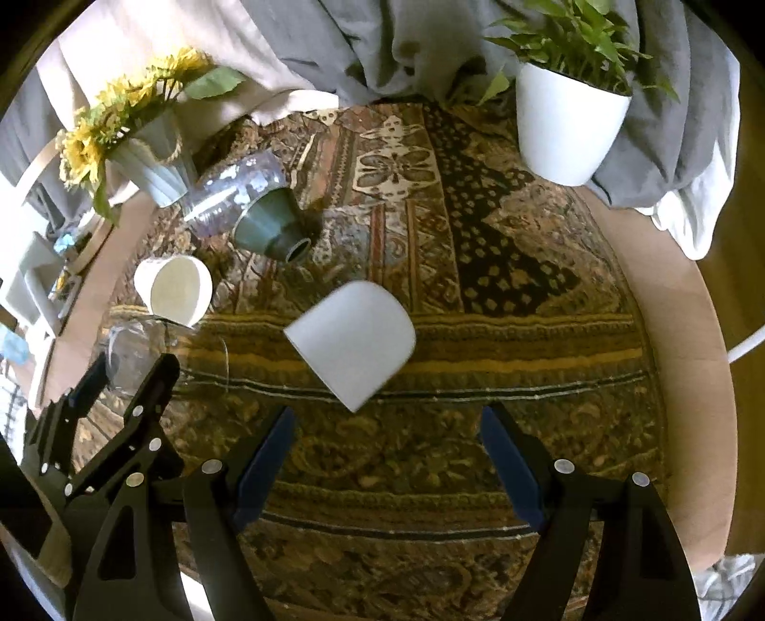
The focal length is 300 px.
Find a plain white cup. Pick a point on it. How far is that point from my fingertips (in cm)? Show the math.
Where the fingertips would meet: pixel (388, 409), depth ≈ 12.9 cm
Plain white cup: pixel (357, 337), depth ≈ 16.3 cm
Ahead = object depth − fingertip depth = 16.3 − 12.9 = 3.4 cm
Right of the fingertips ≈ -1.7 cm
Down from the fingertips ≈ -3.1 cm
Straight-line distance = √(ahead² + right² + down²) = √(3.4² + (-1.7)² + (-3.1)²) = 4.9 cm
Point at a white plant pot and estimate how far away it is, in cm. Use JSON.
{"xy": [569, 122], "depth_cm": 20.5}
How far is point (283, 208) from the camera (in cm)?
23.6
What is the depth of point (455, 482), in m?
0.173
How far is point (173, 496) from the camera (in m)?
0.059
